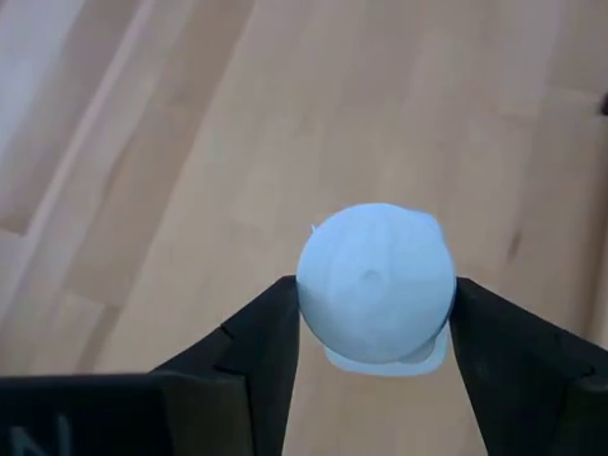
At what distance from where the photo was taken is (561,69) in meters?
0.285

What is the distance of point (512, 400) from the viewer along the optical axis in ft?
0.231

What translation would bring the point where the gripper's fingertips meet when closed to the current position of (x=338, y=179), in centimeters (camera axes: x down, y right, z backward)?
(-5.5, 0.5, -18.2)

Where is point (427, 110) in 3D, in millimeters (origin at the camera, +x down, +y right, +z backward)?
(-86, 90, -293)

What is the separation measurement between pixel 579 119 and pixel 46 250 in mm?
394

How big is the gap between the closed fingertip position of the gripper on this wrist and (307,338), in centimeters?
16.8

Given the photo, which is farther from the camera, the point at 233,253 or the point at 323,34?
the point at 323,34

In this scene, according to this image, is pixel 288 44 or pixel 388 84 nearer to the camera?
pixel 388 84

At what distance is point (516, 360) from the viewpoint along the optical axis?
2.71 inches

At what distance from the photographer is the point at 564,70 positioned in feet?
0.933

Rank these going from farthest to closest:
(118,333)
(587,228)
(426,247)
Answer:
(118,333) > (587,228) > (426,247)

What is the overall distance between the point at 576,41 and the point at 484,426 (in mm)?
322

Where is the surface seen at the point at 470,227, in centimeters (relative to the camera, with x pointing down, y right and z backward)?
(0.0, 11.2, -26.7)

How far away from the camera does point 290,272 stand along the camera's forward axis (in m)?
0.279

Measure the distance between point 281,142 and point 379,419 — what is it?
0.199 m

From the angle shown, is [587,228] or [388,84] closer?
[587,228]

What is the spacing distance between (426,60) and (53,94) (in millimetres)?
295

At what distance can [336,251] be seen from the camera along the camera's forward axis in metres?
0.104

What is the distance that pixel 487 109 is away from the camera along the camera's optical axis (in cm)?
28.6

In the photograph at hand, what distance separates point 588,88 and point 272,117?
0.759ft

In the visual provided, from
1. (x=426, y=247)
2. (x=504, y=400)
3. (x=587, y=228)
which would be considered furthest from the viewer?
(x=587, y=228)

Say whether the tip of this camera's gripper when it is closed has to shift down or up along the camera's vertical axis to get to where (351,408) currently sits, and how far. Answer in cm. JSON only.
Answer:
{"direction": "down", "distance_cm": 9.2}

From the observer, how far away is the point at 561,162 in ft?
0.881

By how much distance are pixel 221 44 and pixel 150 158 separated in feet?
0.352

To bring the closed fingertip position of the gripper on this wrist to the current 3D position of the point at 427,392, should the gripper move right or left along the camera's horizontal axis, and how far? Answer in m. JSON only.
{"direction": "right", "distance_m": 0.057}

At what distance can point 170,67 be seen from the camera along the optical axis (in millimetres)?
334

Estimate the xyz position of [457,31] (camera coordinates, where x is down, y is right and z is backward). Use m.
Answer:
(-0.151, 0.118, -0.305)
